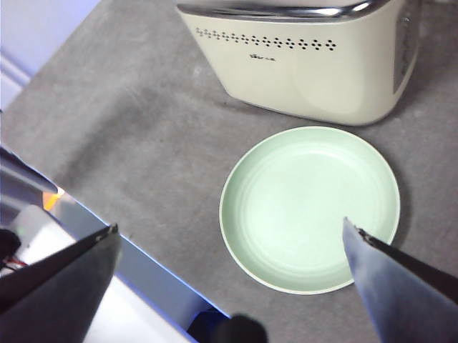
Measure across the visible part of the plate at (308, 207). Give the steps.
True size ≈ 20.0 cm
Opposite edges: (245, 272), (371, 145)
Apparent size = √((371 − 245)² + (272 − 145)²) = 179 px
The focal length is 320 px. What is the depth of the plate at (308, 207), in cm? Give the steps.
Depth = focal length × true size / apparent size = 320 × 20.0 / 179 = 35.8 cm
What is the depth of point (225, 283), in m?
0.38
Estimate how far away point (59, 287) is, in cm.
8.9
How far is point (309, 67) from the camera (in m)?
0.33
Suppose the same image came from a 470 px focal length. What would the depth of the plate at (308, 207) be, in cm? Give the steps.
Depth = focal length × true size / apparent size = 470 × 20.0 / 179 = 52.5 cm
